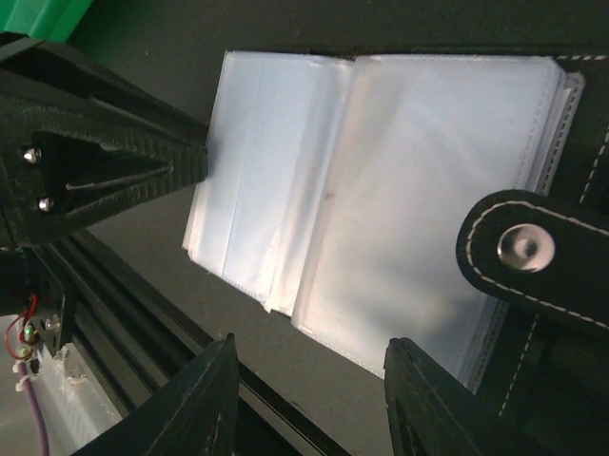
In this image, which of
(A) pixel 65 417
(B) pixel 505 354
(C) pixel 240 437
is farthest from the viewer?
(A) pixel 65 417

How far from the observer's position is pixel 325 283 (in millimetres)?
128

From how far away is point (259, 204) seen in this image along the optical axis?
147mm

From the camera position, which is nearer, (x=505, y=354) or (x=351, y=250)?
(x=505, y=354)

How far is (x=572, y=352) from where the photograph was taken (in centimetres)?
8.9

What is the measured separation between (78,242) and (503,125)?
0.332 metres

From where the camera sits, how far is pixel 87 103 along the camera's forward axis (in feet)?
0.447

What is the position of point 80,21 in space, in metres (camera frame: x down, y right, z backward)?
(-0.174, -0.184, -0.308)

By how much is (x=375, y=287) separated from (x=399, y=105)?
0.056 meters

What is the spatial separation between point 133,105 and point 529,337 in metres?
0.175

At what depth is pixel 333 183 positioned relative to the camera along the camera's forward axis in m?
0.126

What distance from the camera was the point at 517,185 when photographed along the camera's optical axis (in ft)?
0.299

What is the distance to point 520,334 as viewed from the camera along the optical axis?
0.097 m

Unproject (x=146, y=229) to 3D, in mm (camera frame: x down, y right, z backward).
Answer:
(0, -96, -231)

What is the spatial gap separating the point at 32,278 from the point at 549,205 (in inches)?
15.88

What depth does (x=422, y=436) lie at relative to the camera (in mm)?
68

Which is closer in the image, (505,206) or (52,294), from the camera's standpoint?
(505,206)
